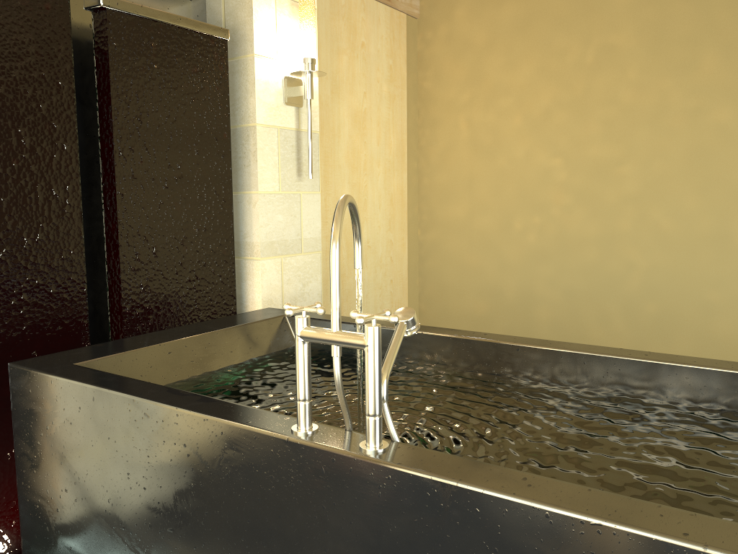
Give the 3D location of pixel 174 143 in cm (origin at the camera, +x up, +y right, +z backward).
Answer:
(50, -78, -257)

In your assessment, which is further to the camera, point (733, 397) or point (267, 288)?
point (267, 288)

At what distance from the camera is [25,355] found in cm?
212

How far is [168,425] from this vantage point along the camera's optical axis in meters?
1.42

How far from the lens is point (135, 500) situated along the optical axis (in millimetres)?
1517

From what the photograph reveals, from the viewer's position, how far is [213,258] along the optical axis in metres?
2.77

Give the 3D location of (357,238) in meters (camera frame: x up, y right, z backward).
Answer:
(0.06, -0.03, -1.39)

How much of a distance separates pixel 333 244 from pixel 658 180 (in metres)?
3.32

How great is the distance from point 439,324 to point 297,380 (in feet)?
12.1

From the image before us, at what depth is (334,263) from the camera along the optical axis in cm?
117

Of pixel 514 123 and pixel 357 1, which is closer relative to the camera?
pixel 357 1

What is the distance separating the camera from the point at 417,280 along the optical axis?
4.91 metres

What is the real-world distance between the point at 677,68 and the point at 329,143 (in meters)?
2.11

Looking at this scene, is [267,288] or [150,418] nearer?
[150,418]

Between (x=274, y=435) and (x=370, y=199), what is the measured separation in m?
3.16

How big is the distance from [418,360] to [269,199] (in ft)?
4.05

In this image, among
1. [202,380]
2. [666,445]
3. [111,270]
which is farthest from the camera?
[111,270]

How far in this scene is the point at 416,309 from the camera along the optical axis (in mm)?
4925

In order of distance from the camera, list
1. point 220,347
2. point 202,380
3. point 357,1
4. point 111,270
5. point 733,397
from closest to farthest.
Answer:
1. point 733,397
2. point 202,380
3. point 220,347
4. point 111,270
5. point 357,1

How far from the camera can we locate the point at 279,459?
4.06 feet

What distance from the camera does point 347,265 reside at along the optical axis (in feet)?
13.5

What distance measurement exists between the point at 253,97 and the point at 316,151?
0.49m

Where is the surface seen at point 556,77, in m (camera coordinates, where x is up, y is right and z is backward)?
(1.24, 1.23, -4.19)
